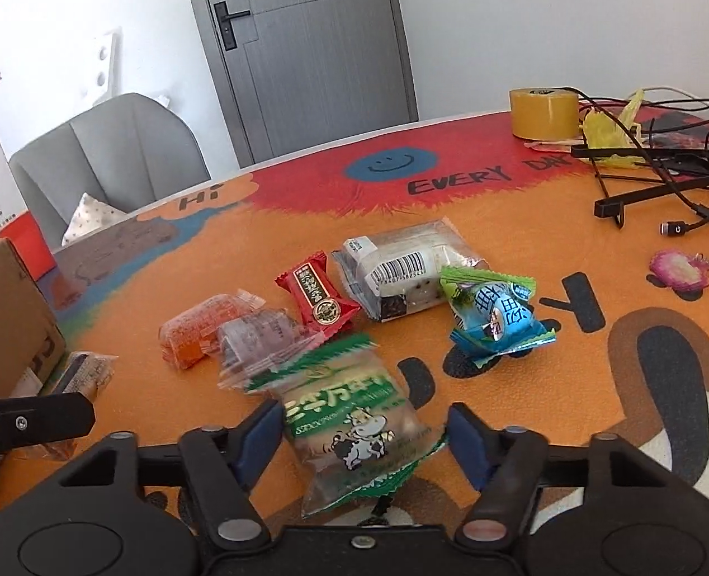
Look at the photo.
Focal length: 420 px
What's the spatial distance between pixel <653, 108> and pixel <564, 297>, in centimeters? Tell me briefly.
The estimated distance from pixel <564, 297> to pixel <653, 108> is 52.7 centimeters.
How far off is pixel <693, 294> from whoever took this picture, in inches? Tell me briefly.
Pixel <693, 294> lies at roughly 7.2 inches from the camera.
